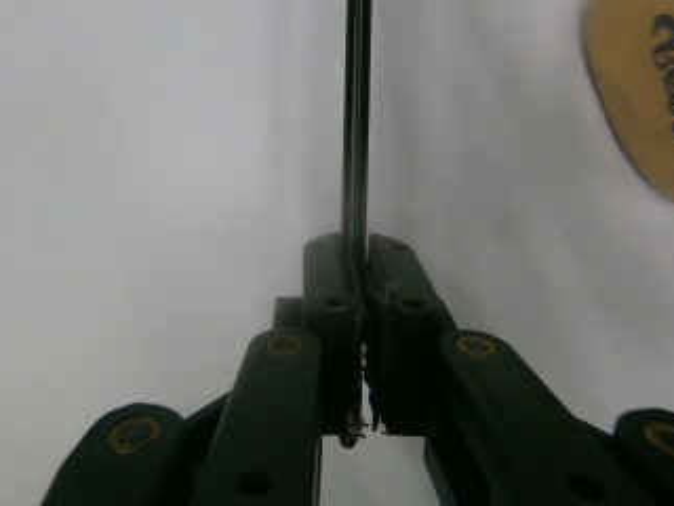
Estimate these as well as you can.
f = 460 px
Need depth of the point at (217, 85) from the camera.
Approximately 14.0 cm.
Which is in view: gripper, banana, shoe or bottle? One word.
Gripper
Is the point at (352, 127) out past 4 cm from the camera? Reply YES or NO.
YES
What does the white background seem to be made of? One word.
Fabric
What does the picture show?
A black robotic gripper holds a thin dark rod over a white surface, with part of a tan object with dark markings at the upper right.
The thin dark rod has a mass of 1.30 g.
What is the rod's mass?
The rod's mass is 1.30 g.
